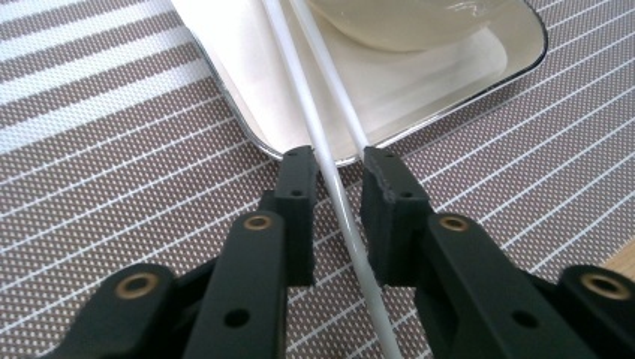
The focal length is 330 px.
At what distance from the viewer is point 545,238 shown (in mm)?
132

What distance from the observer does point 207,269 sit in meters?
0.07

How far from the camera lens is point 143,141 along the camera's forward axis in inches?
5.16

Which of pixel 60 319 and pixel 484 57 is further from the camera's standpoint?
pixel 484 57

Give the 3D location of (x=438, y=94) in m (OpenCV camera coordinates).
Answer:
(0.056, -0.039, 0.151)

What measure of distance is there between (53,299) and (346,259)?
0.10m

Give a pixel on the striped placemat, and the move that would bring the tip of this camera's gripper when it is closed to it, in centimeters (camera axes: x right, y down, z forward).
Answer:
(113, 171), offset (-8.9, -0.5, 1.4)

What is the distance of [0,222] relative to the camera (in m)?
0.11

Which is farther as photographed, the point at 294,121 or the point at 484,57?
the point at 484,57

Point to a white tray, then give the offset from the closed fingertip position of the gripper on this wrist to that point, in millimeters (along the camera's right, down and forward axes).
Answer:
(241,83), offset (-43, -45, 32)

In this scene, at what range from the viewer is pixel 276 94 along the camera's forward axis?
142mm

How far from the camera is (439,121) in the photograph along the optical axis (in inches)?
5.85

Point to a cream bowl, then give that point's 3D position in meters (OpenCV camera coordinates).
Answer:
(405, 23), at (0.035, -0.062, 0.128)

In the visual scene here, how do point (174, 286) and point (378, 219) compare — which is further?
point (378, 219)

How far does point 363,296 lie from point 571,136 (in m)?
0.13

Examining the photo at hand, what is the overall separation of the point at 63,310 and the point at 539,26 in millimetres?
224

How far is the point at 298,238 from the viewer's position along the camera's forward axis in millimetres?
80

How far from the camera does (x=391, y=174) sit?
0.09 metres

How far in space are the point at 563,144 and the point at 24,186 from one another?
227mm

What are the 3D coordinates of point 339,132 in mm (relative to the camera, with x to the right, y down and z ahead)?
(9, -19, 134)
